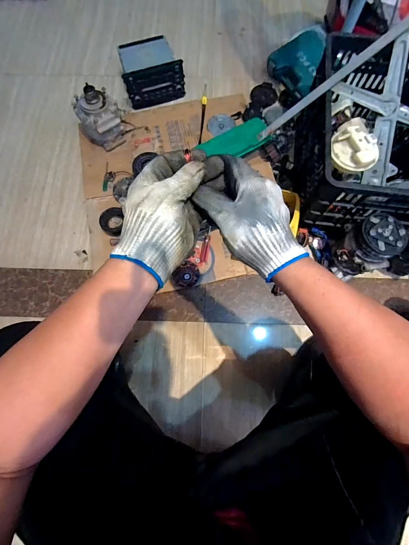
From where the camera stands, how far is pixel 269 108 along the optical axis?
1.00 metres

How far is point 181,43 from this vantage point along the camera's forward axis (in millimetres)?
1166

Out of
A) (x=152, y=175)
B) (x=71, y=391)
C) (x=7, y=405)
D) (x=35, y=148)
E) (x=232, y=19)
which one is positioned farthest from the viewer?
(x=232, y=19)

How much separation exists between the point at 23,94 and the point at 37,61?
20.3 centimetres

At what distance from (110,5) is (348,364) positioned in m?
1.75

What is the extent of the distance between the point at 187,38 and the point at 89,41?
43.1 cm

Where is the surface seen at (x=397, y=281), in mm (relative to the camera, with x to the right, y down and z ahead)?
(601, 27, 845)

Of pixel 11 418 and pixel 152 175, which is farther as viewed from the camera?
pixel 152 175

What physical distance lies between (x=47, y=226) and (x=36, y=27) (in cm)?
104.2

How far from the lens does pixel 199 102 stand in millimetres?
1035

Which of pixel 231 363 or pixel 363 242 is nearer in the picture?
pixel 363 242

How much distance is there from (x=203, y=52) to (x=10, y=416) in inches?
55.43

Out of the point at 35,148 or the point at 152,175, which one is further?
the point at 35,148

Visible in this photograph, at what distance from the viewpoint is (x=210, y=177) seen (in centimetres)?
30.1

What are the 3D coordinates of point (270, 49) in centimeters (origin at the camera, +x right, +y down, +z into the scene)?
(27.4, -92.3, 112.0)

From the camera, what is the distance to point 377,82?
2.084ft

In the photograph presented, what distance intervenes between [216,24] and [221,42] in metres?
0.12

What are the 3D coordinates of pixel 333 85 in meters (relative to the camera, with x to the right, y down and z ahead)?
(0.317, -0.459, 0.664)

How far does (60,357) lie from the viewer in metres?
0.24

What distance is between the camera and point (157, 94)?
39.86 inches

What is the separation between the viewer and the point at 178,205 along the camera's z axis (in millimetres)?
263

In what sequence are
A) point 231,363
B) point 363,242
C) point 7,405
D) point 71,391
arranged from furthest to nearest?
point 231,363 → point 363,242 → point 71,391 → point 7,405

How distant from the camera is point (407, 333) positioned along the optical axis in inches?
10.12
